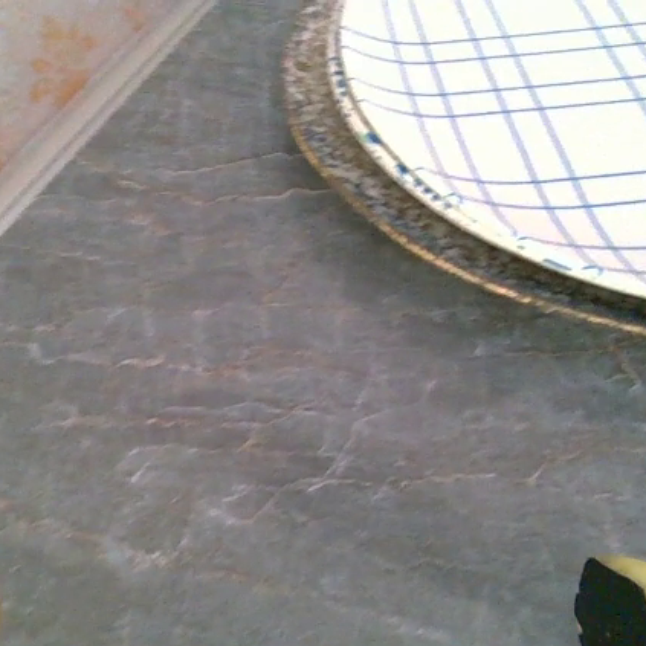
the dark speckled plate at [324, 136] lateral offset from jaws ... 1.6 centimeters right
the dark speckled plate up/down offset (gripper frame) ... 5.3 centimeters up
the dark speckled plate forward separation from the gripper tips along the tool axis ... 16.6 centimeters
